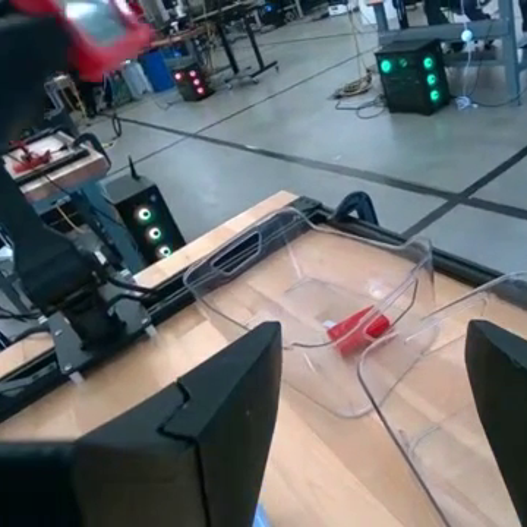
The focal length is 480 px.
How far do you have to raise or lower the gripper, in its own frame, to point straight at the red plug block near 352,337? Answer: 0.204 metres down
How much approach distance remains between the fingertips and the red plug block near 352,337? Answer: ~0.358 metres
